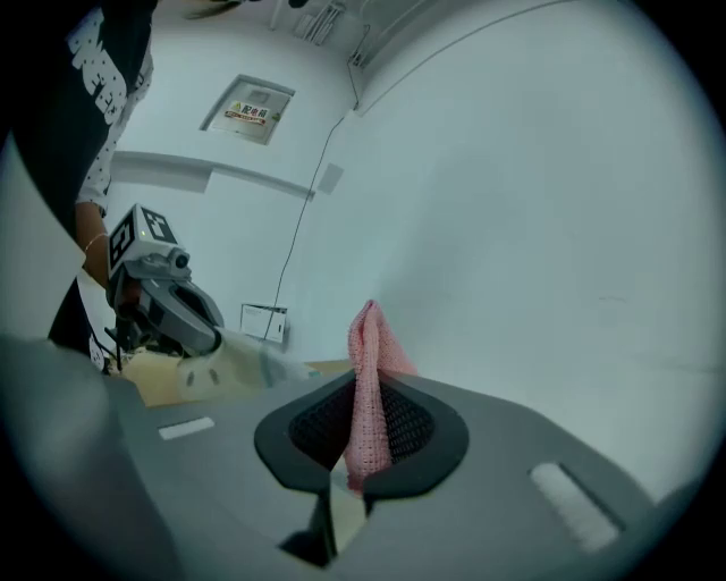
Question: If I'm looking through this camera, how far away is the cloth @ (371,347)? I need it in centimeters. Digits only. It may not be in the frame, in which case answer "null".
Answer: 10.3

Question: Distance of the point at (416,201) from the lens? I need it in centimeters. Digits only.
Answer: 44.2

